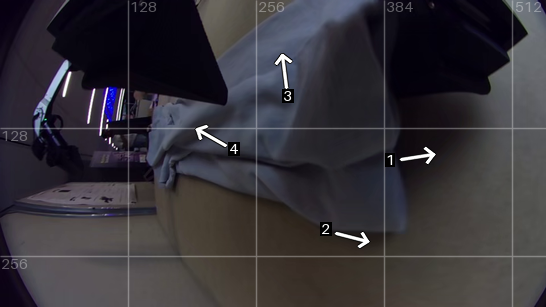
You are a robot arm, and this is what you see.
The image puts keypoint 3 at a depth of 5.9 inches.
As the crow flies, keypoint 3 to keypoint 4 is 4.9 inches.
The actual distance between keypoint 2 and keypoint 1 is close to 2.3 inches.
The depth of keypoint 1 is 2.9 inches.
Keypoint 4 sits 8.2 inches from the camera.
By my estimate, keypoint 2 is 3.8 inches from the camera.
